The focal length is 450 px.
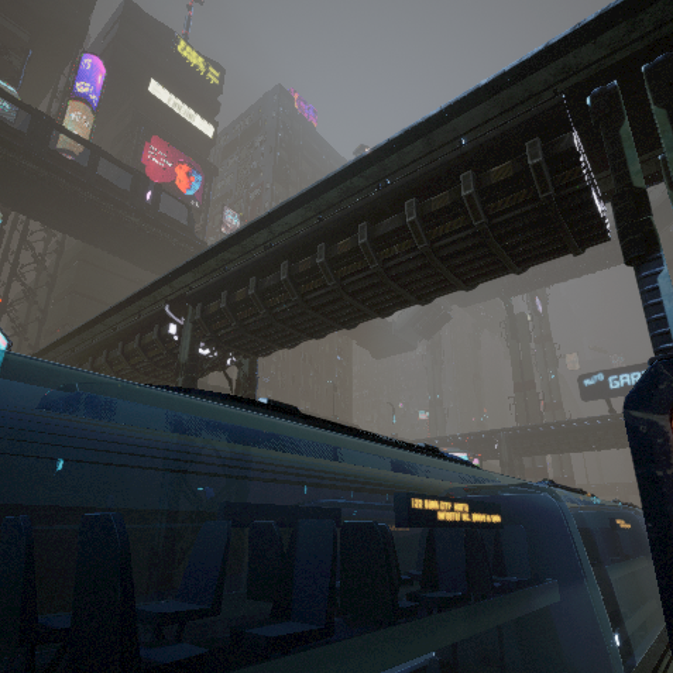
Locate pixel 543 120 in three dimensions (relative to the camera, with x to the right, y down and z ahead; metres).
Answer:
(3.88, -4.00, 8.63)

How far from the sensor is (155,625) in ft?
10.6

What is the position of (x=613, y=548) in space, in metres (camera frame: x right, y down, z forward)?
(6.57, 5.04, 10.21)

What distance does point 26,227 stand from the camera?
3574cm

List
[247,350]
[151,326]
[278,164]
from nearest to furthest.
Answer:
[247,350], [151,326], [278,164]

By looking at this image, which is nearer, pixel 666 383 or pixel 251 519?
pixel 666 383

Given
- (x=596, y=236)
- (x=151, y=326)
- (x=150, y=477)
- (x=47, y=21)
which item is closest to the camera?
(x=596, y=236)

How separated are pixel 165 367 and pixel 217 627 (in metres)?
9.40

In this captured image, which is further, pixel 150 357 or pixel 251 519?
pixel 150 357

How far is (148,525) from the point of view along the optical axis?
25.5 metres

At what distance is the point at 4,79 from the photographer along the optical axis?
3581 centimetres

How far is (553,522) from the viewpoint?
6.82 m

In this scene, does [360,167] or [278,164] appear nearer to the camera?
[360,167]

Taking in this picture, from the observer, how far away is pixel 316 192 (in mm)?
11491

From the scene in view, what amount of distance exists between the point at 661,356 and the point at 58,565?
2624cm

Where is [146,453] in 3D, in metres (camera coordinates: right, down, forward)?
(-11.24, 6.98, 26.55)

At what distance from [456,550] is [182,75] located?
59531 mm

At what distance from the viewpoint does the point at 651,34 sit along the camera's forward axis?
7.84 metres

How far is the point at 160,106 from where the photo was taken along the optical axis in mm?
48908

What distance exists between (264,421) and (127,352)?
53.2 feet

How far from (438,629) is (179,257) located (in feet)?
113

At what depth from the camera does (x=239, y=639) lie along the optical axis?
2.67 meters

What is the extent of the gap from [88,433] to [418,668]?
23.1 meters
